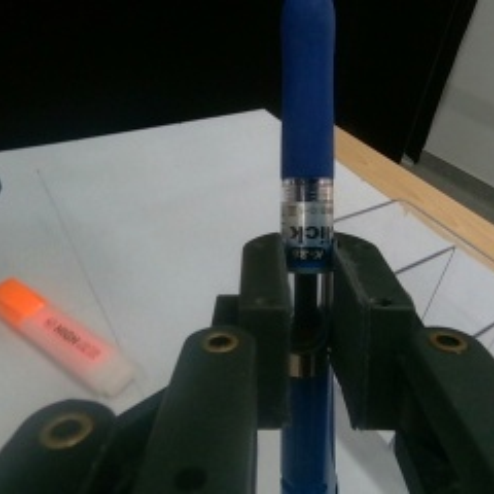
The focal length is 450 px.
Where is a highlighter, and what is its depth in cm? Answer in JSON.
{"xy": [77, 348], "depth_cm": 26.4}
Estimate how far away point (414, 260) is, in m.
0.386
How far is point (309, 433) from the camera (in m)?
0.098
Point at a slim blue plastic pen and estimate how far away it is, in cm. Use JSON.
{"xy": [301, 159], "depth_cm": 9.6}
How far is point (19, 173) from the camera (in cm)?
42.9
